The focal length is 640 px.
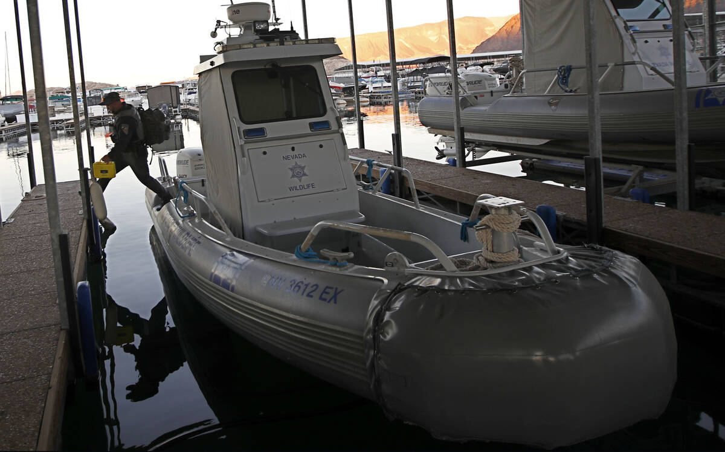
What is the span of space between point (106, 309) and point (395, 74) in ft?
14.2

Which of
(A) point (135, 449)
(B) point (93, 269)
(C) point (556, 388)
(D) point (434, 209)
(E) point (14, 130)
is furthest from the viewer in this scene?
(E) point (14, 130)

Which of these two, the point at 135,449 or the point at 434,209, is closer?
the point at 135,449

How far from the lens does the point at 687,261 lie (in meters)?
4.06

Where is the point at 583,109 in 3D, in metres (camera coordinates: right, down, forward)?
(2.67, -1.41, 7.68)

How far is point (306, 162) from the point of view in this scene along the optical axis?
4910mm

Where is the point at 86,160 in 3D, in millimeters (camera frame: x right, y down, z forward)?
(-7486, -1779, 17297)

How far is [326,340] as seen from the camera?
3225 millimetres

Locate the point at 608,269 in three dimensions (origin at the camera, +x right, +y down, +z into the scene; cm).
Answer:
(112, 20, 291)

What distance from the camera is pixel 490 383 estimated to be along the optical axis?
102 inches

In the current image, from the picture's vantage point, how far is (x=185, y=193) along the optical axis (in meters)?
5.39

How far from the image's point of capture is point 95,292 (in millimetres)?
6047

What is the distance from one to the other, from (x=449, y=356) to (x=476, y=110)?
25.8 ft

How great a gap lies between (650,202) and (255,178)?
4672 millimetres

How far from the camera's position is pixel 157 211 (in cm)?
671

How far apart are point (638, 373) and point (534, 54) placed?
25.2 feet

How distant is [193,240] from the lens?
15.8ft

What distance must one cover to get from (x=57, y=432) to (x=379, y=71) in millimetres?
60112

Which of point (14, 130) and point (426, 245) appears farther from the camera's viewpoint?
point (14, 130)

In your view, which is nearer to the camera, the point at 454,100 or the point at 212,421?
the point at 212,421

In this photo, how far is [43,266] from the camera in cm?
521

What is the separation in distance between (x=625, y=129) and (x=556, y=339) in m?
5.24

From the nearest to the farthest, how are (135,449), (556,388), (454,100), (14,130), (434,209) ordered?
(556,388) < (135,449) < (434,209) < (454,100) < (14,130)
